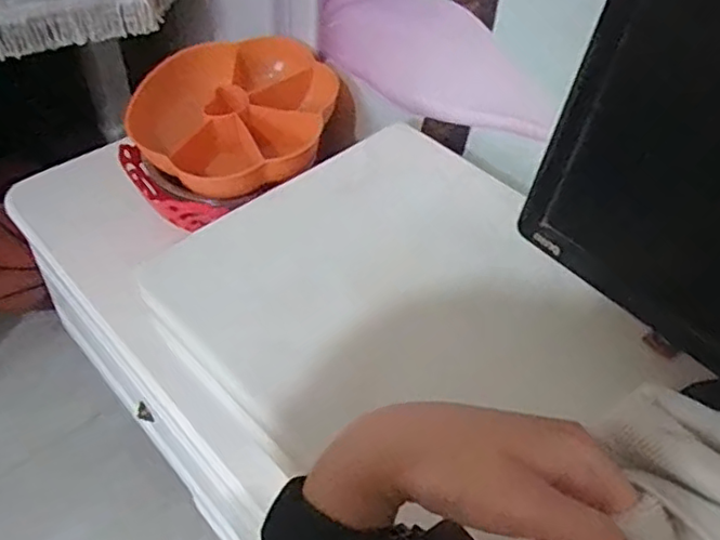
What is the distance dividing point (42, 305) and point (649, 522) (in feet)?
3.421

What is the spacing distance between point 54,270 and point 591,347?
21.98 inches

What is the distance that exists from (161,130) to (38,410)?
513mm

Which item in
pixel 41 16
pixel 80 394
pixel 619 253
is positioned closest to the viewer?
pixel 619 253

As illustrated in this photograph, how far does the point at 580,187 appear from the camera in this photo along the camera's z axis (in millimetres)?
407

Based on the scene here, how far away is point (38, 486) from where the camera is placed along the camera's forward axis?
940mm

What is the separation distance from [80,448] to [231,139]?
0.521 m

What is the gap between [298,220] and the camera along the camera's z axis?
61.4cm

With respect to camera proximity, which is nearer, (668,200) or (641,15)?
(641,15)

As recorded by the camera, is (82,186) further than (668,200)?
Yes

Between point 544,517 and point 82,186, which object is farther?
point 82,186

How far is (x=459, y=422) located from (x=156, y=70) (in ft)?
1.983

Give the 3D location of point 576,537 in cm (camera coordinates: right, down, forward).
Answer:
(8.4, 10.3, 25.7)

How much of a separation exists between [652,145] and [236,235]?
36.1cm

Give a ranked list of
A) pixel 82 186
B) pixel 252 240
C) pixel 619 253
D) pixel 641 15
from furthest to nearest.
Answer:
pixel 82 186 > pixel 252 240 > pixel 619 253 > pixel 641 15

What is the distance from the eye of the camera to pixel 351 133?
29.82 inches

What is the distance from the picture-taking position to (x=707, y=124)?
38.5 cm

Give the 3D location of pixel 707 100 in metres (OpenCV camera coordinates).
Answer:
(0.200, -0.098, 0.376)

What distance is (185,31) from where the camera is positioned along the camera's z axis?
900 millimetres

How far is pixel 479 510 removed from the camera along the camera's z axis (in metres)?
0.259

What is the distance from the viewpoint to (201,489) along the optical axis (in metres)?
0.736

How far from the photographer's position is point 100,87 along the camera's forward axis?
883 millimetres

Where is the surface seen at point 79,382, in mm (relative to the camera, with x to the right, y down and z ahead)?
(-423, 169, 1012)
